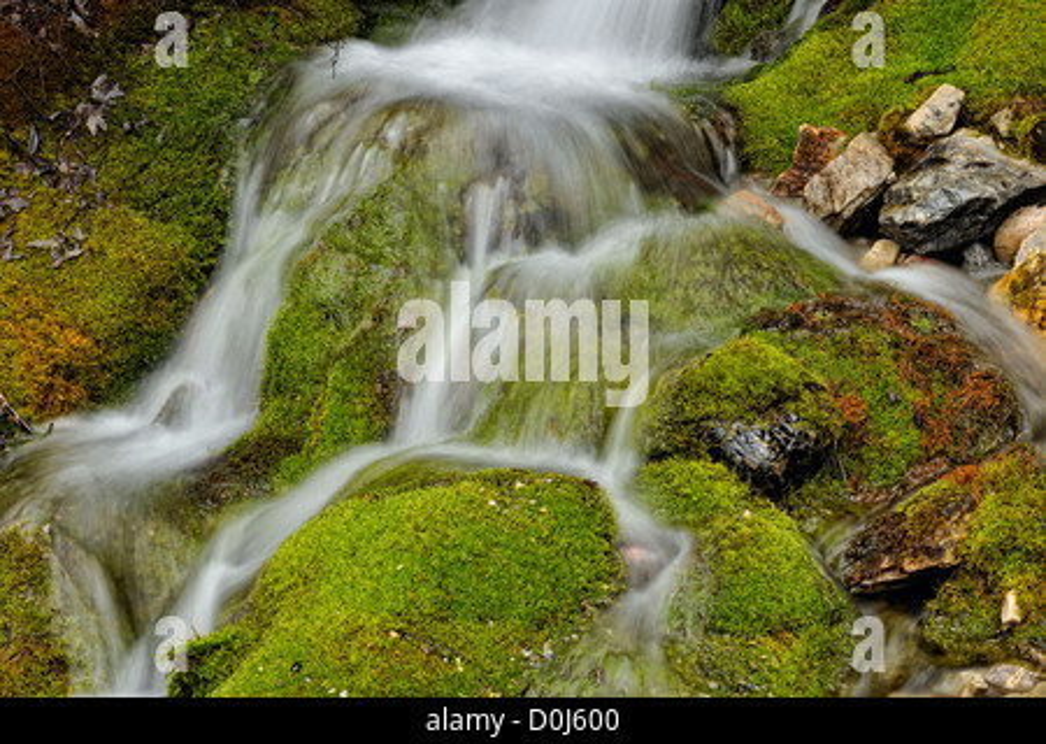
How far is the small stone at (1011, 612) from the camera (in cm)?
513.7
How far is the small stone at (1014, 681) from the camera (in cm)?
470.7
